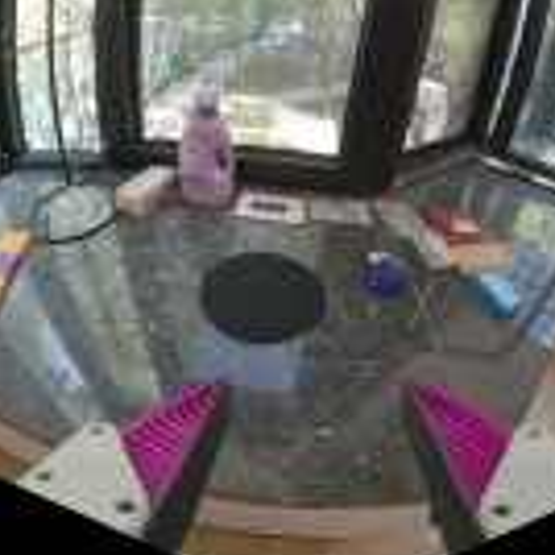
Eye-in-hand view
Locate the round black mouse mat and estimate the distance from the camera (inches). (x=263, y=296), 24.9 inches
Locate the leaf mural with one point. Not in this picture
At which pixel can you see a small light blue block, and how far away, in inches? (x=490, y=296), 25.2 inches
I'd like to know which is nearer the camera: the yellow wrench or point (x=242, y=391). Yellow wrench not visible
